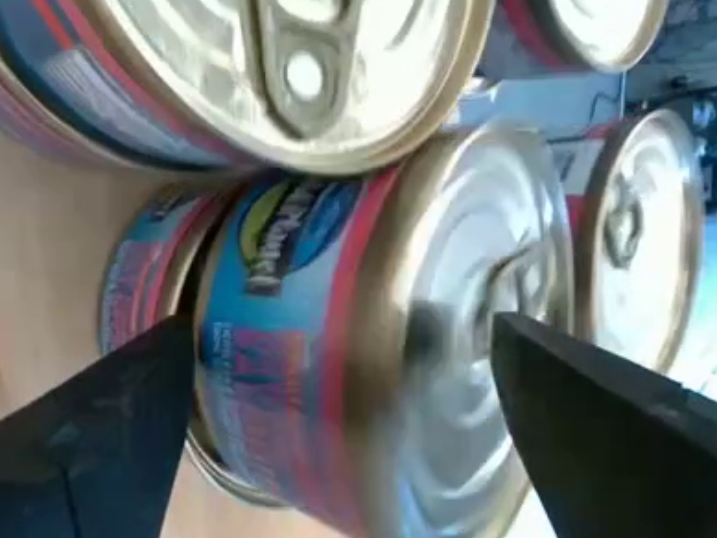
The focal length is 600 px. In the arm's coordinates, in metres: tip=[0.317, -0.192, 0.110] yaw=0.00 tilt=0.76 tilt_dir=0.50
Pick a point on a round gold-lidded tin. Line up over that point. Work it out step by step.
Round gold-lidded tin: pixel (373, 360)
Where the gripper would land: (335, 348)
Offset right in the image ≈ -0.005 m, ignoring height (the point only appears right of the landing spot because of the viewpoint)
Offset up in the image ≈ 0.001 m
Image right, in the arm's axes = (cos(yaw), sin(yaw)) = (cos(0.00), sin(0.00)) = (1.000, 0.000)
Image up, in the arm's axes = (-sin(yaw), cos(yaw)) = (0.000, 1.000)
Move = offset right * image right + offset up * image up = -0.005 * (1.000, 0.000) + 0.001 * (0.000, 1.000) = (-0.005, 0.001) m
Goal = tip + move = (0.317, -0.192) + (-0.005, 0.001) = (0.312, -0.191) m
Length of the move = sqrt((-0.005)^2 + 0.001^2) = 0.005 m
Already lined up (within 0.02 m)? 0.005 < 0.02, so yes
